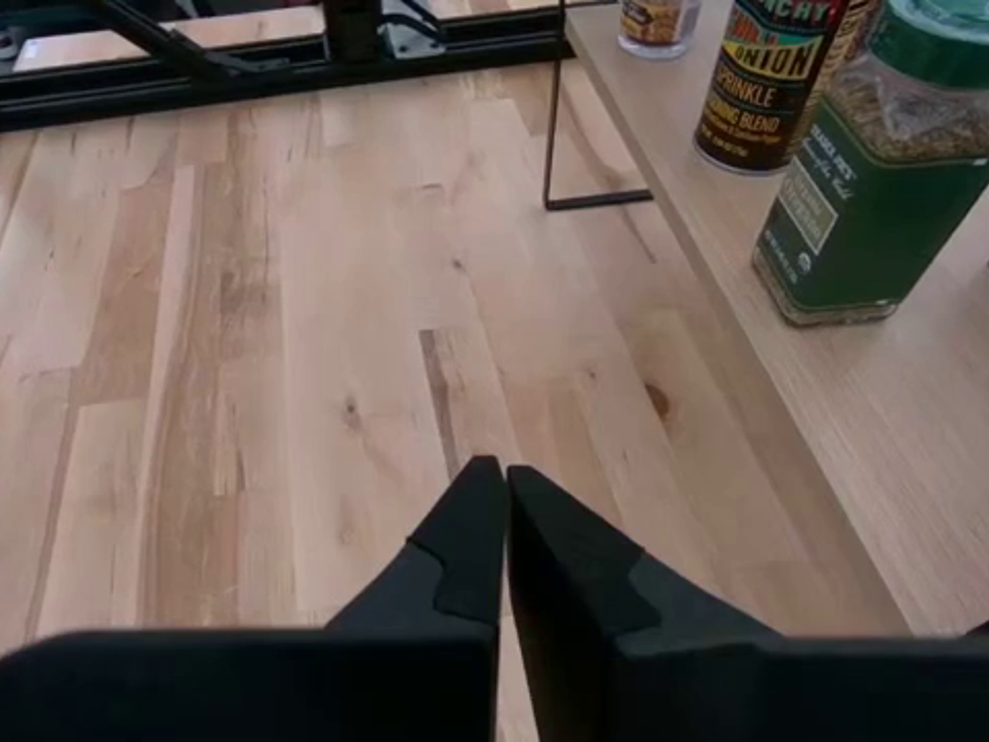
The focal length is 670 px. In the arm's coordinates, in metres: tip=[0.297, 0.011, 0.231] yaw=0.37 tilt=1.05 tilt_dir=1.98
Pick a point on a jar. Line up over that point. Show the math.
Jar: at (917, 130)
Where the gripper would land: below the picture
Offset right in the picture ≈ 0.122 m
Offset up in the picture ≈ 0.117 m
Picture right, in the arm's axes = (cos(yaw), sin(yaw)) = (cos(0.37), sin(0.37)) = (0.932, 0.362)
Picture up, in the arm's axes = (-sin(yaw), cos(yaw)) = (-0.362, 0.932)
Move = offset right · picture right + offset up · picture up = 0.122 · (0.932, 0.362) + 0.117 · (-0.362, 0.932) = (0.071, 0.153) m
New position = tip + move = (0.297, 0.011) + (0.071, 0.153) = (0.368, 0.164) m
Distance to move = √(0.071² + 0.153²) = 0.169 m
Lined up before the move (within 0.02 m)? 0.169 ≥ 0.02, so no
